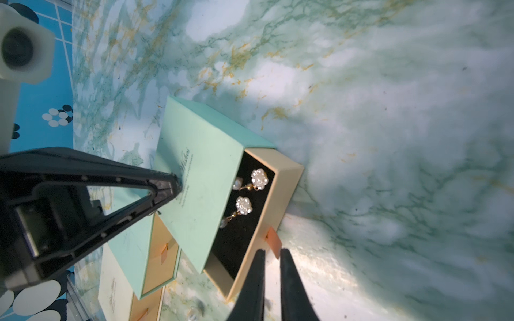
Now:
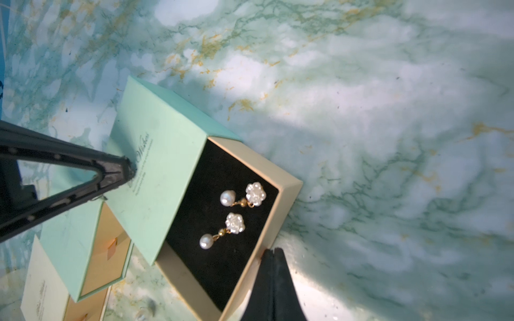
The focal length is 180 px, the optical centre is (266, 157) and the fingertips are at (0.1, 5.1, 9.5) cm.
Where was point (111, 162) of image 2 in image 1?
[162, 180]
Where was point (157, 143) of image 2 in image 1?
[198, 158]
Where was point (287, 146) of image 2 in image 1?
[326, 154]
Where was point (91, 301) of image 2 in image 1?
[151, 298]
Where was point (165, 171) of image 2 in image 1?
[207, 184]
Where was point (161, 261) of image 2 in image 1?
[207, 268]
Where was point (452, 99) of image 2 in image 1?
out of view
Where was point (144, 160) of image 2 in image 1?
[186, 174]
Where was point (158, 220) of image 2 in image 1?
[203, 230]
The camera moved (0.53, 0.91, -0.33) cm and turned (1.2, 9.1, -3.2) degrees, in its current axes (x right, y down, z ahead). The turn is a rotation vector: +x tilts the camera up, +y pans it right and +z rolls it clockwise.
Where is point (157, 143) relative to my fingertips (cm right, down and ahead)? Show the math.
Match in image 1: (198, 158)
Lens distortion: small
Corrected for the turn = (198, 158) rotated by (-1.2, -9.1, 3.2) degrees = (163, 157)
Parallax in y = 157 − 143 = 14 px
Pixels from centre = 157 − 157 = 0 px
Depth = (focal length × move down − pixels from centre × move ahead) / parallax = (180 × 0.91 − 0 × (-0.33)) / 14 = (163.8 − 0) / 14 = 163.8 / 14 = 11.7 cm
Right of the camera = (x − centre x) × depth / focal length = (157 − 266) × 11.7 / 180 = -7.1 cm
Down from the camera = (y − centre y) × depth / focal length = (143 − 157) × 11.7 / 180 = -0.9 cm
From the fingertips = (right, down, depth) − fingertips = (-7.1, -0.9, 11.7) − (0.1, 5.1, 9.5) = (-7.2, -6.0, 2.2) cm
Between the fingers? no
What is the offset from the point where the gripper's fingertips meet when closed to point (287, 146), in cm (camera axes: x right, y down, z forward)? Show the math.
Match in image 1: (326, 154)
Lens distortion: small
Corrected for the turn = (326, 154) rotated by (-1.2, -9.1, 3.2) degrees = (296, 160)
Parallax in y = 160 − 146 = 14 px
Pixels from centre = 160 − 157 = 3 px
Depth = (focal length × move down − pixels from centre × move ahead) / parallax = (180 × 0.91 − 3 × (-0.33)) / 14 = (163.8 − (-0.99)) / 14 = 164.79 / 14 = 11.8 cm
Right of the camera = (x − centre x) × depth / focal length = (287 − 266) × 11.8 / 180 = 1.4 cm
Down from the camera = (y − centre y) × depth / focal length = (146 − 157) × 11.8 / 180 = -0.7 cm
From the fingertips = (right, down, depth) − fingertips = (1.4, -0.7, 11.8) − (0.1, 5.1, 9.5) = (1.3, -5.8, 2.3) cm
Between the fingers? no
